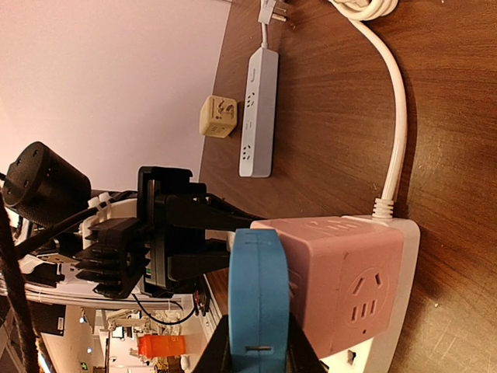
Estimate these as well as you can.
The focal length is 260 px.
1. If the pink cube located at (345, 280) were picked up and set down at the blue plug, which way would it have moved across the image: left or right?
left
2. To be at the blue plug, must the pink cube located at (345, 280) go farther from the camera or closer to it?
closer
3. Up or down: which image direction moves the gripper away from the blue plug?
down
